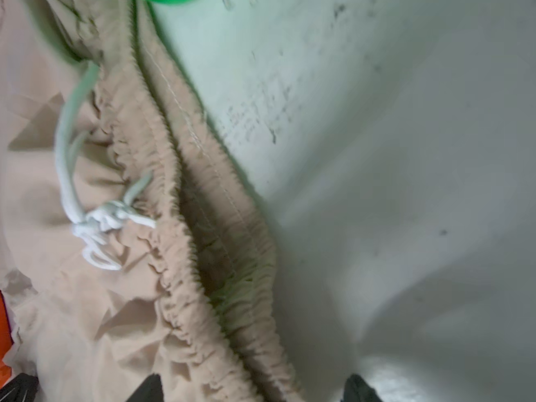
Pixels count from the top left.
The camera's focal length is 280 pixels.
Looking at the image, the knotted white drawstring at <106, 218> is positioned relative to the beige cloth at <175, 315> in this vertical direction: up.
Direction to move the gripper sideways, away from the beige cloth at <175, 315>: right.
The gripper is, relative to the knotted white drawstring at <106, 218> in this image, on the right.
